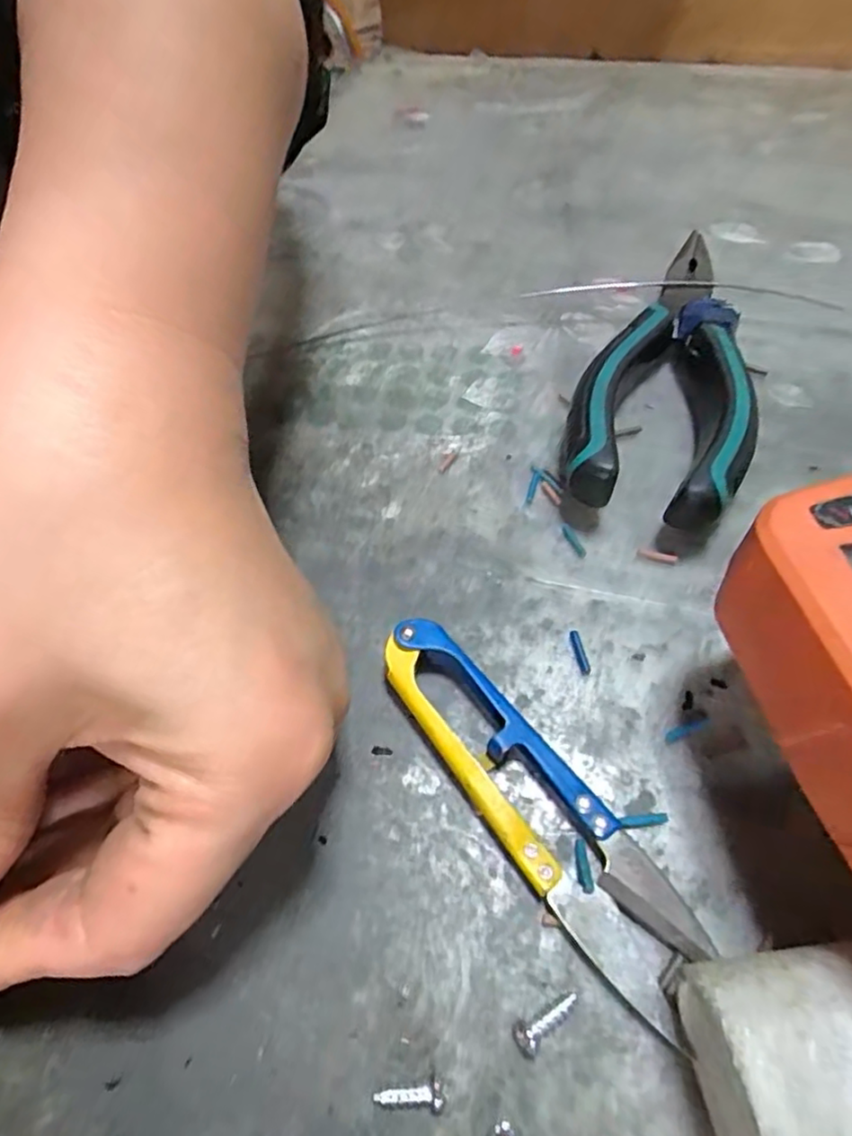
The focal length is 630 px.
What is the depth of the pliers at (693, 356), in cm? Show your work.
Edges: (680, 249), (609, 500)
Physical size parallel to the image plane ~ 8.9 cm
Size in the image = sqrt((680 - 609)**2 + (500 - 249)**2) = 261 px
Distance from the camera = focal length * physical size / size in the image = 630 * 8.9 / 261 = 21.5 cm
